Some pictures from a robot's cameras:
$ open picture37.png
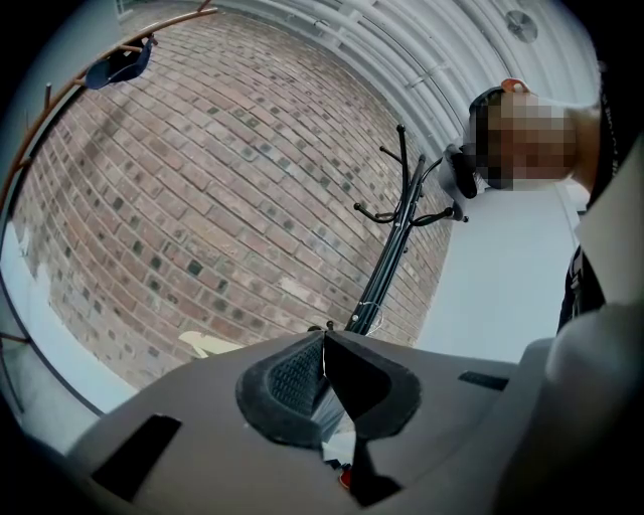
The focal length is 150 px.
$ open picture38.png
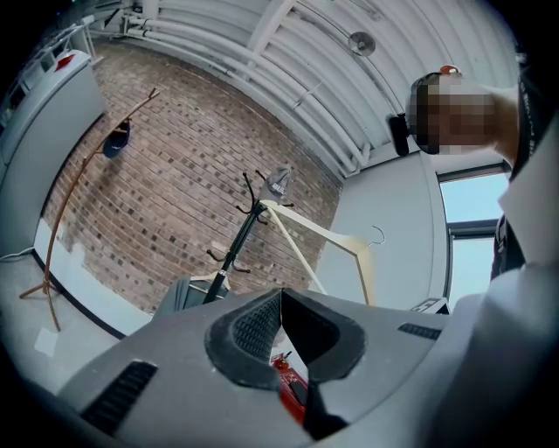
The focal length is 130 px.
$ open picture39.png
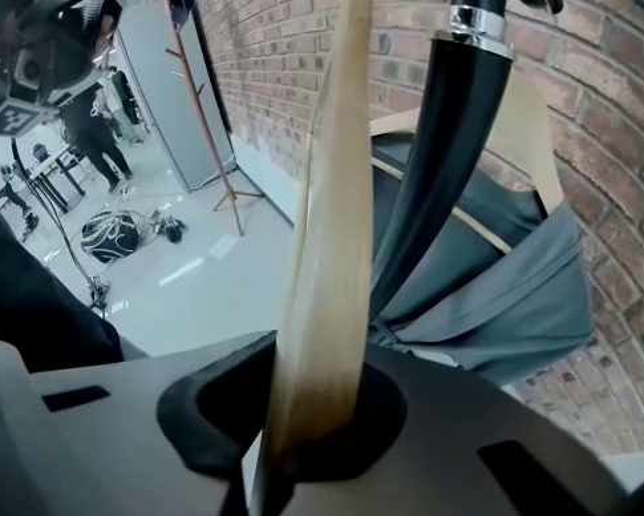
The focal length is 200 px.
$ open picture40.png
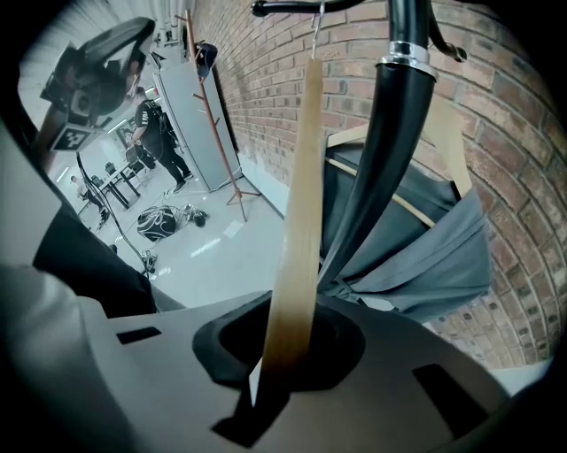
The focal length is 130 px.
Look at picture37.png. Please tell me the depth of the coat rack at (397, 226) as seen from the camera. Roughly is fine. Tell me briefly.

I'd say 35 cm.

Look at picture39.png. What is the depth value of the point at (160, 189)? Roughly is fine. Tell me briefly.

Roughly 153 cm from the viewpoint.

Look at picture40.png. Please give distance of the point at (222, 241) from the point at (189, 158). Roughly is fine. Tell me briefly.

Roughly 104 cm.

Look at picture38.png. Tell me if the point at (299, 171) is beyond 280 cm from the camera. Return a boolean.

false

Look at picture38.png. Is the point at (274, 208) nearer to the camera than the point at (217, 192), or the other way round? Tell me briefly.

The point at (274, 208) sits closer.

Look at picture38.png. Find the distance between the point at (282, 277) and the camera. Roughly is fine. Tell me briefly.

It's 117 cm away.

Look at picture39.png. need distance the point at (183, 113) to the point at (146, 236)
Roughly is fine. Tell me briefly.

My estimate is 100 cm.

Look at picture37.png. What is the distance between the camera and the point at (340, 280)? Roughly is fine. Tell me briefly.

The depth is 61 cm.

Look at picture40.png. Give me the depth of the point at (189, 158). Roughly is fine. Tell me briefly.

About 126 cm from the camera.

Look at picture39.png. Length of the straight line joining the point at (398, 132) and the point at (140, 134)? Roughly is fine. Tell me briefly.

397 cm

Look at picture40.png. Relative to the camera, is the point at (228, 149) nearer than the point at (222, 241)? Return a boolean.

false

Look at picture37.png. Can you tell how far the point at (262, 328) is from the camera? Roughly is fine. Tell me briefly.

The depth is 48 cm.

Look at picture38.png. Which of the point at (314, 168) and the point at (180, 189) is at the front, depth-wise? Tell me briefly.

The point at (180, 189), it seems.

